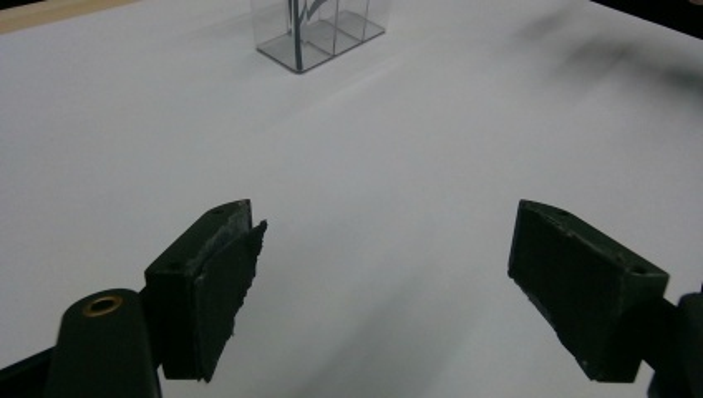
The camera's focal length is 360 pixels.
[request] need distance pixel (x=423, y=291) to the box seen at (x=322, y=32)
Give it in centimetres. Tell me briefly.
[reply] ~22.3 cm
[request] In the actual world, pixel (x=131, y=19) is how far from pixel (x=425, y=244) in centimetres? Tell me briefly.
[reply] It comes to 33.8 cm.
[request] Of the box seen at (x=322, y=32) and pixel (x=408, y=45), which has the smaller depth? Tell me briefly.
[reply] That's the box seen at (x=322, y=32).
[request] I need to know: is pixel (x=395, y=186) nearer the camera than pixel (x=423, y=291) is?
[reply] no
